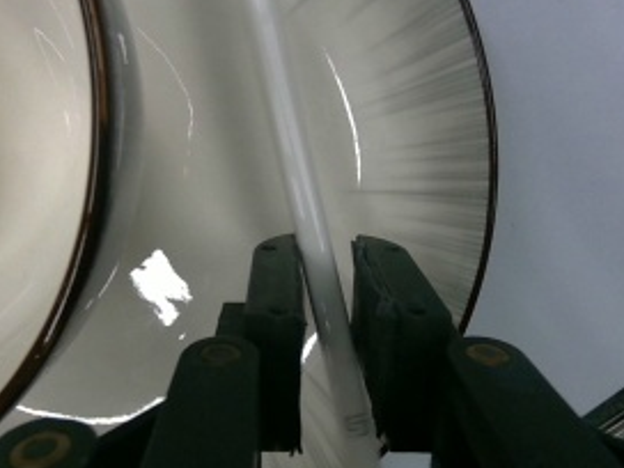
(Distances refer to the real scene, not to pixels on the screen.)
the point at (588, 232) to the point at (51, 138) straight line: 14 centimetres
depth of the plate at (418, 120): 12 centimetres
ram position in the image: Not found
